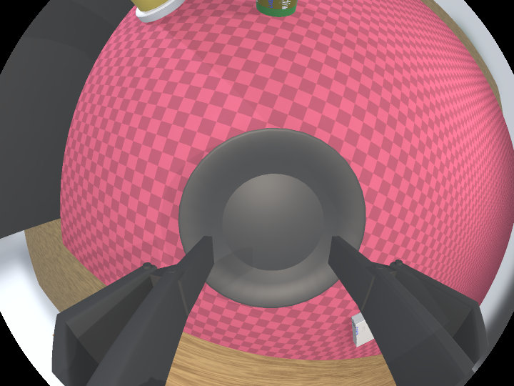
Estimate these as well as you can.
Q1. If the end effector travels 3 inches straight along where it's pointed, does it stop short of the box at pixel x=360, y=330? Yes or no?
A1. no

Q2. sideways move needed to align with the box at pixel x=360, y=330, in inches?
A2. right 5.9 inches

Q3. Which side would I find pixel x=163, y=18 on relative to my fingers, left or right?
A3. left

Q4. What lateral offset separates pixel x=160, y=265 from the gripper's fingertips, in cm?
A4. left 14.0 centimeters

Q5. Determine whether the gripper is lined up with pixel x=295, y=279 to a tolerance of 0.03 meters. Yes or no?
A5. no

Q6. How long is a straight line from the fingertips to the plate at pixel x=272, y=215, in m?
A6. 0.056 meters

